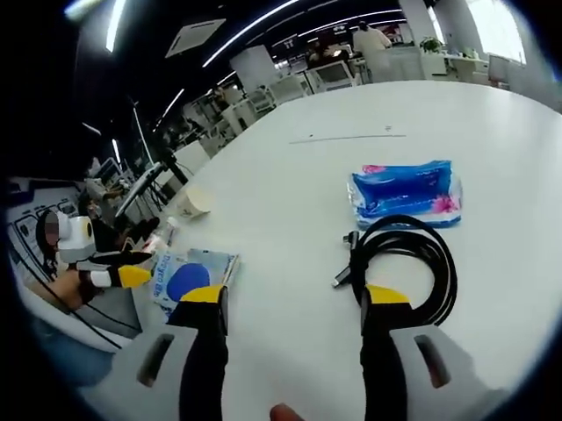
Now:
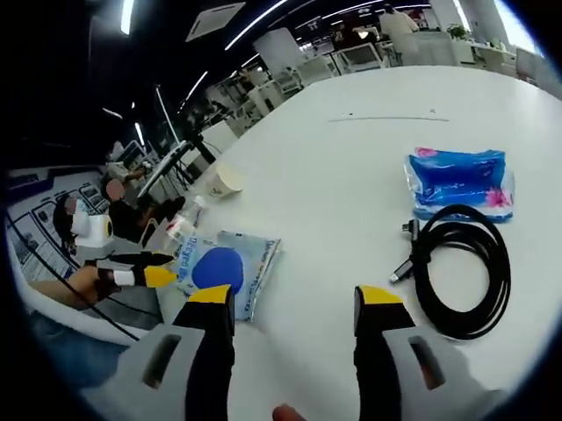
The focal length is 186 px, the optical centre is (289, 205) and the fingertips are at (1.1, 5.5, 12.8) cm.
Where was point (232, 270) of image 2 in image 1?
[200, 282]
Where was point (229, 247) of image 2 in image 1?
[198, 263]
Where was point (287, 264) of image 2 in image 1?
[246, 275]
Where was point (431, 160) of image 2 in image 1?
[374, 177]
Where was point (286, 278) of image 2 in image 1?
[246, 287]
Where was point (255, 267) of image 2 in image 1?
[219, 279]
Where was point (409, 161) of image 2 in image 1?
[353, 179]
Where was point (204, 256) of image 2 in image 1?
[176, 272]
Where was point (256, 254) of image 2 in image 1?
[220, 268]
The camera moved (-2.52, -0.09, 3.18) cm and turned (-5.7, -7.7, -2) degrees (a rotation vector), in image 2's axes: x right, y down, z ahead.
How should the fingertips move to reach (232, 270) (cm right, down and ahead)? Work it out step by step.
In image 1: (200, 282)
Lens distortion: too large to triangulate
Depth by eye ≈ 22.4 cm
Right of the camera ≈ -7.5 cm
Down from the camera ≈ 8.5 cm
From the fingertips = (right, down, depth) − fingertips = (-7.5, 8.5, 22.4) − (1.1, 5.5, 12.8) = (-8.6, 3.0, 9.6) cm
Between the fingers? no
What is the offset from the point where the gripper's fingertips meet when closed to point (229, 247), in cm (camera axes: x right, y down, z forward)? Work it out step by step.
In image 1: (198, 263)
Lens distortion: too large to triangulate
Depth by eye ≈ 26.1 cm
Right of the camera ≈ -8.9 cm
Down from the camera ≈ 6.3 cm
From the fingertips = (right, down, depth) − fingertips = (-8.9, 6.3, 26.1) − (1.1, 5.5, 12.8) = (-10.0, 0.8, 13.3) cm
Between the fingers? no
